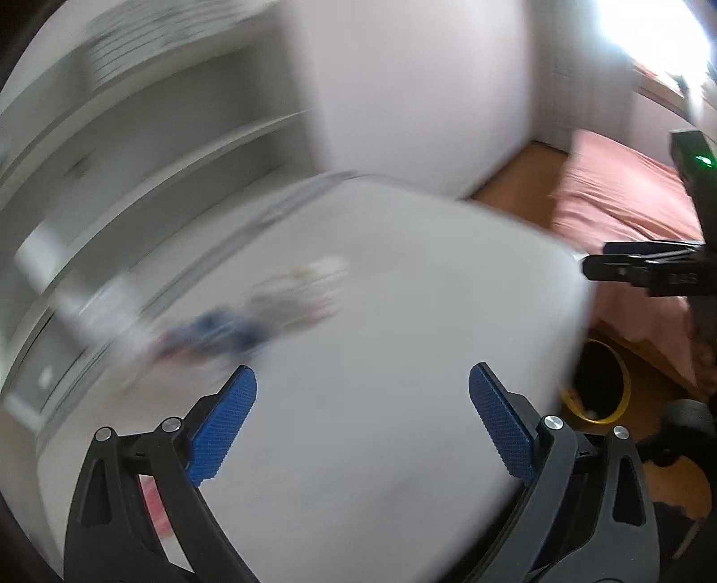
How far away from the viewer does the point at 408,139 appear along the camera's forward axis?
0.85 meters

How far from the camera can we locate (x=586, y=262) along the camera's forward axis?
144 millimetres

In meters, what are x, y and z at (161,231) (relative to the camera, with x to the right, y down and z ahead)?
(-0.362, -0.111, 0.399)

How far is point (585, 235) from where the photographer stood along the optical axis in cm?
54.8

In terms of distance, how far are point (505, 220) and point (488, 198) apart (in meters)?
1.44

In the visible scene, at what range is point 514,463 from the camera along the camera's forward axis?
0.06m

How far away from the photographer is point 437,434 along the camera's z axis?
0.15m

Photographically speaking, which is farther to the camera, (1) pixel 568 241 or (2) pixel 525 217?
(2) pixel 525 217

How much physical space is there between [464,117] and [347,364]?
4.326ft

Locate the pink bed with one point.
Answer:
(627, 201)

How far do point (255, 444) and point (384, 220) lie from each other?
26.3cm

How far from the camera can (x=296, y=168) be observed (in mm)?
494

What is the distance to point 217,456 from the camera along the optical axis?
0.214 ft

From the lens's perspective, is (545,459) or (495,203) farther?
(495,203)

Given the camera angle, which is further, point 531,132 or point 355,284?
point 531,132

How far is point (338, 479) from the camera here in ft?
0.47

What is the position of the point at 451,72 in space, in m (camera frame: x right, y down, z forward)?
(0.383, -0.924, 0.837)

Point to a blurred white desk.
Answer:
(367, 358)

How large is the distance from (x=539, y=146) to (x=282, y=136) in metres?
2.85
